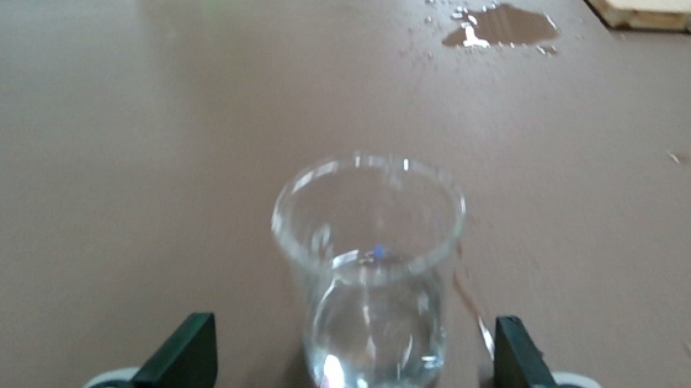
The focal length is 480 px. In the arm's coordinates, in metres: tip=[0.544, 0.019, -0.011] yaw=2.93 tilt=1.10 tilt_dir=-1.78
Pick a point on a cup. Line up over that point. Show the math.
Cup: at (367, 226)
Spot straight below the gripper: (359, 327)
Error right in the picture ≈ 0.002 m
Error up in the picture ≈ 0.045 m
Picture right, in the arm's axes = (cos(yaw), sin(yaw)) = (cos(2.93), sin(2.93)) = (-0.978, 0.210)
Picture up, in the arm's axes = (-sin(yaw), cos(yaw)) = (-0.210, -0.978)
Move = error right × picture right + error up × picture up = 0.002 × (-0.978, 0.210) + 0.045 × (-0.210, -0.978) = (-0.011, -0.044) m
Goal = tip + move = (0.544, 0.019) + (-0.011, -0.044) = (0.533, -0.025) m
Length of the move = √((-0.011)² + (-0.044)²) = 0.045 m
Already lined up (within 0.02 m)? 0.045 ≥ 0.02, so no
